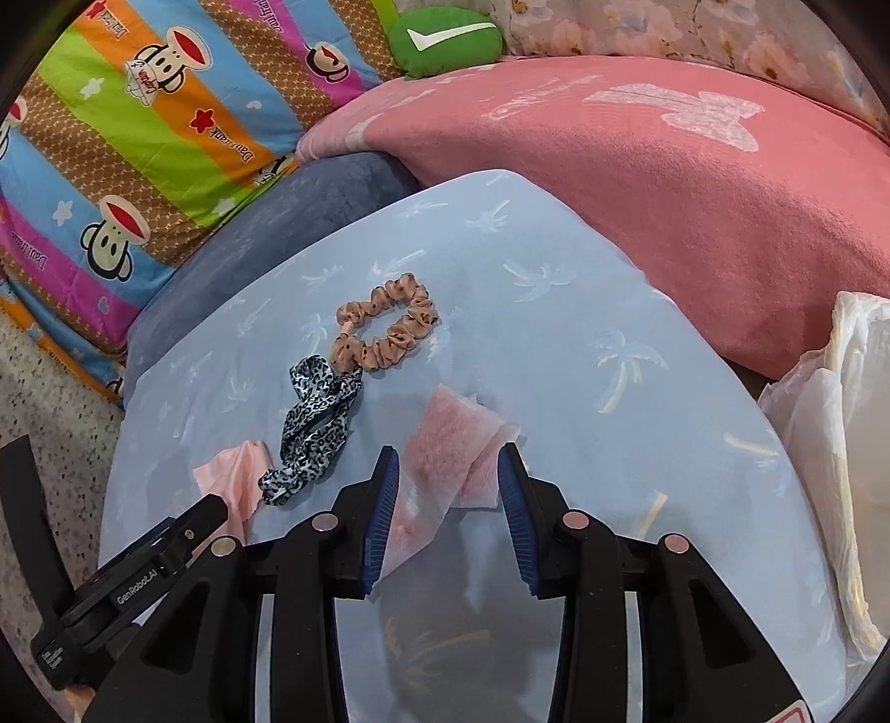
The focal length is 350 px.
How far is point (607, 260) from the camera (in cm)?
20.3
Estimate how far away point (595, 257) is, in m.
0.207
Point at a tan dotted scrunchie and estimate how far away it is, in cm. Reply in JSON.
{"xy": [350, 352], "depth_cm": 20.7}
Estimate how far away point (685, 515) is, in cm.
10.9
